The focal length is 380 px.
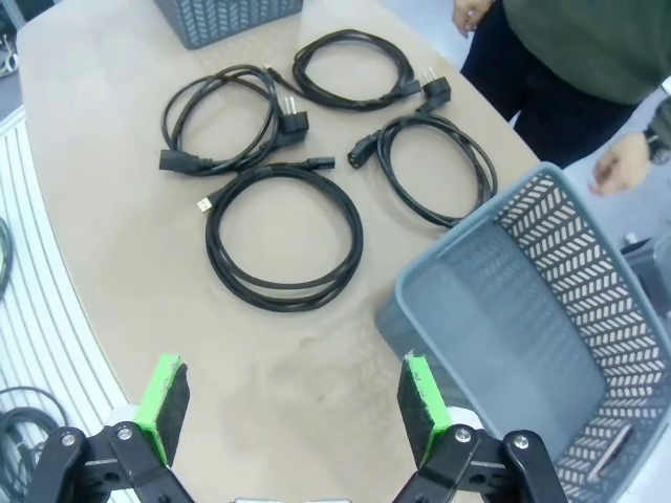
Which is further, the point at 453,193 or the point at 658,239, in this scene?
the point at 658,239

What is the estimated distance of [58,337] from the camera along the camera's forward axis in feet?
1.53

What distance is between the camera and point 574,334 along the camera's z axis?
1.336 feet

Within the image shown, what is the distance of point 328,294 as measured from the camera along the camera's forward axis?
38.4 centimetres

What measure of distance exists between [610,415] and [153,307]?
21.09 inches

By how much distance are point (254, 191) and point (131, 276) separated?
16.6 centimetres

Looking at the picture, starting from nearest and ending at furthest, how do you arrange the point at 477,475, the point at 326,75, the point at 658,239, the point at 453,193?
the point at 477,475 → the point at 453,193 → the point at 326,75 → the point at 658,239

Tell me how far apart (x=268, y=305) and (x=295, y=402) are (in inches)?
3.92

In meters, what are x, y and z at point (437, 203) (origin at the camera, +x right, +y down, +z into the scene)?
(0.119, -0.068, 0.437)

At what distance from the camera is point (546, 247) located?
390mm

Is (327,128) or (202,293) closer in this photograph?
(202,293)

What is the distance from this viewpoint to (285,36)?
0.49 meters

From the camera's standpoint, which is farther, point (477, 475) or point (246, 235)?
point (246, 235)

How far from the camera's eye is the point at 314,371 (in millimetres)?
366

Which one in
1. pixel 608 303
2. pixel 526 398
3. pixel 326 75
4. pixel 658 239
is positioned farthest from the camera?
pixel 658 239

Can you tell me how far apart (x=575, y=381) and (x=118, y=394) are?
0.61 m

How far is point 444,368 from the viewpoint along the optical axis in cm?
25.9

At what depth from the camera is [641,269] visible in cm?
112.2

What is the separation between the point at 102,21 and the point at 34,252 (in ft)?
1.37

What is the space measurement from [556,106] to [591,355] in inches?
19.70

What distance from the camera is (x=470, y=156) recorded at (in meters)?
0.45

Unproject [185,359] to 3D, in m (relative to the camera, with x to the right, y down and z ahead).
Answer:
(-0.152, 0.098, 0.354)

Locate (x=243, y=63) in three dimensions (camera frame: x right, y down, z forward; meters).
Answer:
(-0.129, -0.275, 0.470)
